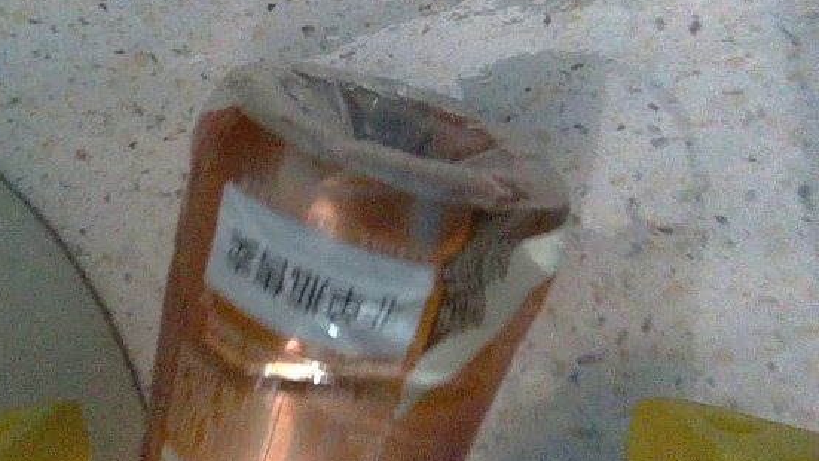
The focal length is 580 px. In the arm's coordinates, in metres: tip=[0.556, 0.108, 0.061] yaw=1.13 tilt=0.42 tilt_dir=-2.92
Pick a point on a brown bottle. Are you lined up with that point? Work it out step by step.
Brown bottle: pixel (329, 354)
Spot straight below the gripper: (354, 427)
Offset right in the picture ≈ 0.003 m
Offset up in the picture ≈ 0.020 m
Picture right, in the arm's axes = (cos(yaw), sin(yaw)) = (cos(1.13), sin(1.13)) = (0.427, 0.904)
Picture up, in the arm's axes = (-sin(yaw), cos(yaw)) = (-0.904, 0.427)
Move = offset right × picture right + offset up × picture up = 0.003 × (0.427, 0.904) + 0.020 × (-0.904, 0.427) = (-0.017, 0.011) m
Target = tip + move = (0.556, 0.108) + (-0.017, 0.011) = (0.539, 0.119) m
Length of the move = √((-0.017)² + 0.011²) = 0.02025 m
Lined up (within 0.02 m)? 0.02025 ≥ 0.02, so no
